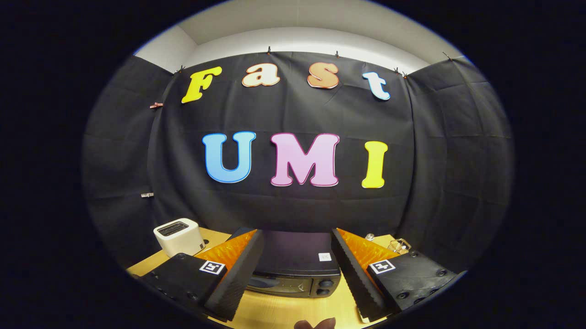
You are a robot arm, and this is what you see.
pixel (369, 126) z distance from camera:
79 cm.
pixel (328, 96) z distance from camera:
76 cm.
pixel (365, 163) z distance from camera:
81 cm.
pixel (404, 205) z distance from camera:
85 cm.
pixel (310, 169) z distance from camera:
80 cm.
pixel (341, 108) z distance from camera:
77 cm.
